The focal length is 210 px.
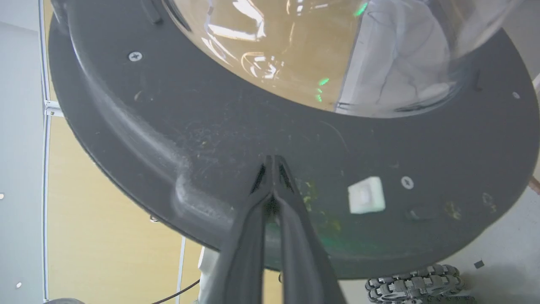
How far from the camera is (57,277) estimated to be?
2.739ft

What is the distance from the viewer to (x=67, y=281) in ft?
2.746

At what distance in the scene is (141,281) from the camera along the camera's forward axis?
87.4cm

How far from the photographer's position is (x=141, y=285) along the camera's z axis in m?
0.875
